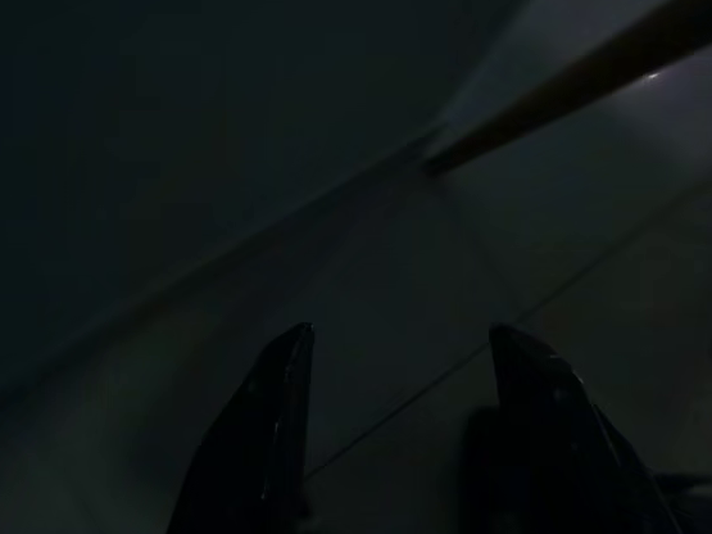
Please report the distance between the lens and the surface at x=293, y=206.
It's about 550 millimeters away.

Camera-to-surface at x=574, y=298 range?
It's about 725 millimeters away.

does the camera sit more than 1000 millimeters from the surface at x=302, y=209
nope

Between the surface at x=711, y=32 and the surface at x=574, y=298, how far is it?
Around 428 millimeters, point to point.

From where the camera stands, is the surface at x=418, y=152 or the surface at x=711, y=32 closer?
That's the surface at x=711, y=32.

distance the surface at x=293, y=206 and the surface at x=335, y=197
About 98 millimeters, straight-line.

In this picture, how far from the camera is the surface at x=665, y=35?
Depth: 371 millimeters.

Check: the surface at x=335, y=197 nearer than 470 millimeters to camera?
nope

